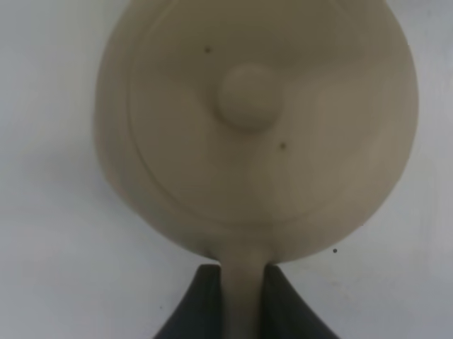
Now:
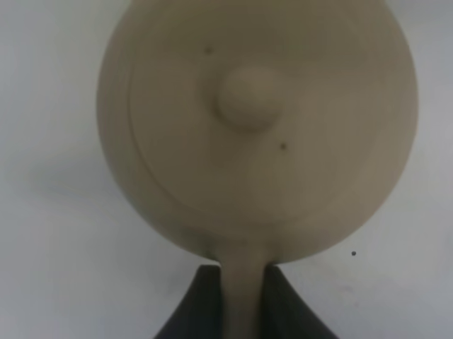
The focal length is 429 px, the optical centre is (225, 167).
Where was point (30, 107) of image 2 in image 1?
[18, 174]
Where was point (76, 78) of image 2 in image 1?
[51, 140]
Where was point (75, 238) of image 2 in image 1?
[82, 285]
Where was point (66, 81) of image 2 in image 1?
[43, 145]
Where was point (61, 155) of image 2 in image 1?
[53, 212]
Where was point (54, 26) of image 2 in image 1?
[21, 98]
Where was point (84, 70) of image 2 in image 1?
[56, 133]
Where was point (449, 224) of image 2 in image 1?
[421, 211]
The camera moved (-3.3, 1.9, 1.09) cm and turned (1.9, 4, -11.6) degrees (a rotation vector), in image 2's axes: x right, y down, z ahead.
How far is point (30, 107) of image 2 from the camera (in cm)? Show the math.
Match in image 1: (18, 174)
Lens distortion: small
Without the rotation = (18, 174) rotated by (-1.9, -4, 11.6) degrees = (-18, 142)
Parallax in x = -18 - 30 = -48 px
Pixels from centre = -18 - 225 = -243 px
Depth = (focal length * move right - pixels from centre * move ahead) / parallax = (429 * (-3.3) - (-243) * 1.09) / (-48) = (-1415.7 - (-264.87)) / (-48) = -1150.83 / (-48) = 24.0 cm
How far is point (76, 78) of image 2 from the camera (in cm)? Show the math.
Match in image 1: (51, 140)
Lens distortion: small
Without the rotation = (51, 140) rotated by (-1.9, -4, 11.6) degrees = (24, 115)
Parallax in x = 24 - 76 = -52 px
Pixels from centre = 24 - 225 = -201 px
Depth = (focal length * move right - pixels from centre * move ahead) / parallax = (429 * (-3.3) - (-201) * 1.09) / (-52) = (-1415.7 - (-219.09)) / (-52) = -1196.61 / (-52) = 23.0 cm
